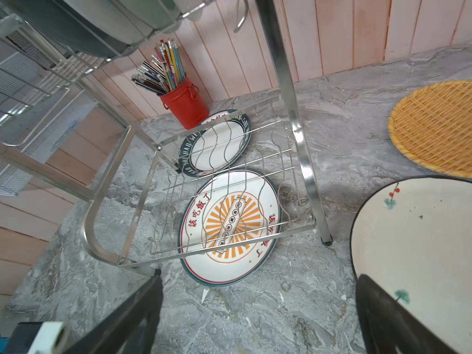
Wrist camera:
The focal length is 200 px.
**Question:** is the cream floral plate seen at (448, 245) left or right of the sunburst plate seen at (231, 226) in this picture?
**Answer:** right

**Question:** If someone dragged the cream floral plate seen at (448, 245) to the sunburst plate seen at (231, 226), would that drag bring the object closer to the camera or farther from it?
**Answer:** farther

